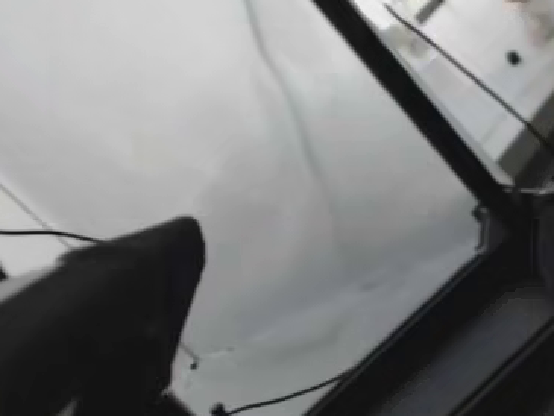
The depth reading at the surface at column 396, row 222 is 0.852 meters.
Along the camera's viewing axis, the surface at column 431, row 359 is 0.696 meters out.
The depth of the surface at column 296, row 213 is 0.892 meters.
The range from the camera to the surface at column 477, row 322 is 0.691 meters.
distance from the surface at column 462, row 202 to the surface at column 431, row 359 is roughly 0.165 meters
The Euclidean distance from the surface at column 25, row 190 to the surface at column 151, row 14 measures 0.233 meters.
